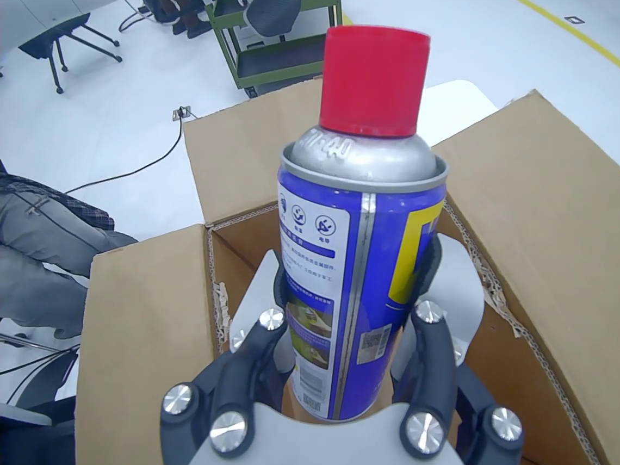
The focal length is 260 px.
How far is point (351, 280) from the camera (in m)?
0.091
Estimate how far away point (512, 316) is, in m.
0.191
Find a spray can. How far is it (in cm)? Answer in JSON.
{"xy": [355, 210], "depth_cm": 7.7}
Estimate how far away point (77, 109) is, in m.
1.539
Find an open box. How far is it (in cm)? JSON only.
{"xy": [543, 221], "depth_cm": 19.6}
